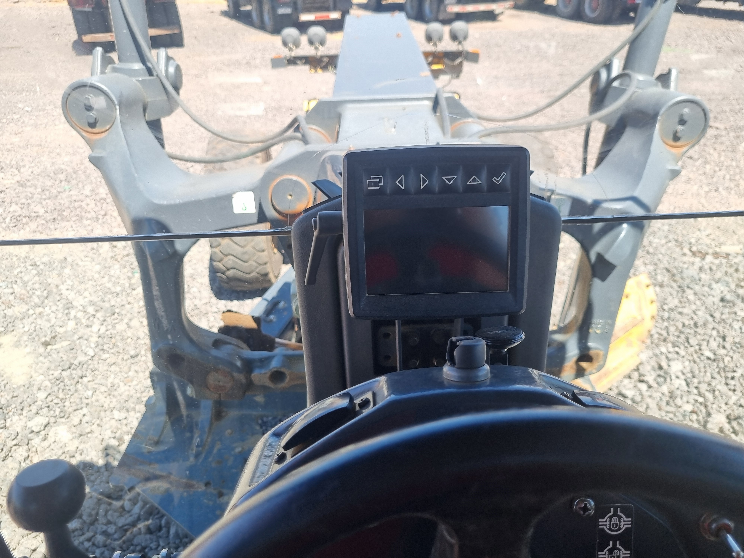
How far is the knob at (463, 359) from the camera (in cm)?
50.5
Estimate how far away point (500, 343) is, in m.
0.508
